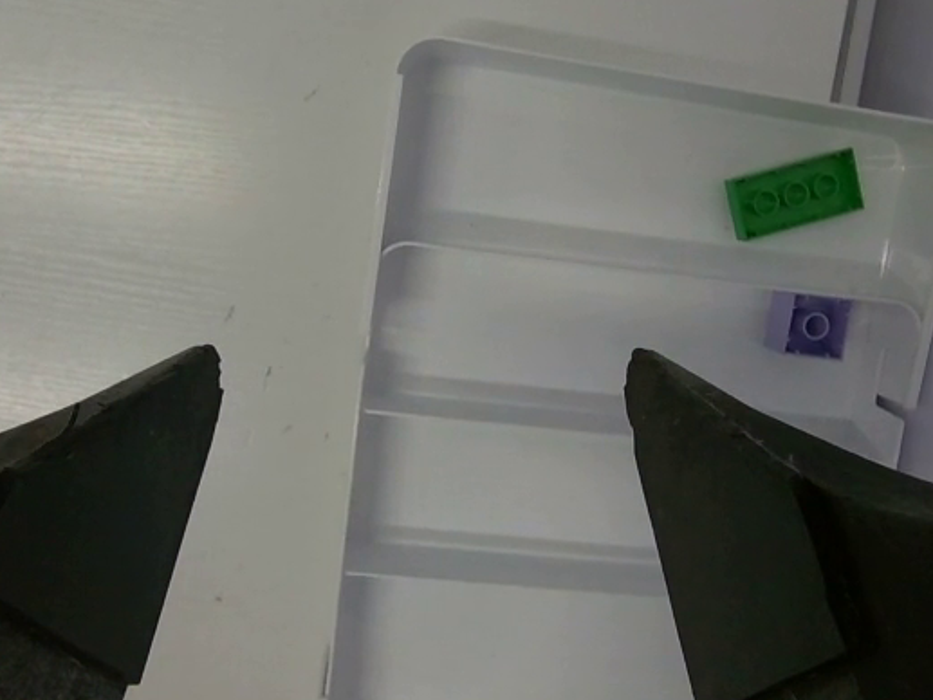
- Which image direction, left or right, takes a centred tool toward the small green brick at (x=811, y=190)?
- right
- After turning the picture upside down, would the lilac brick at (x=805, y=323) end up nearer the bottom edge than the small green brick at (x=811, y=190)?
- no
- If the robot was trying to centre the lilac brick at (x=805, y=323), did its aim overshoot to the right?
- no
- If a gradient fades the image to black at its bottom edge, which of the small green brick at (x=811, y=190) or the lilac brick at (x=805, y=323) would be dimmed more?
- the lilac brick
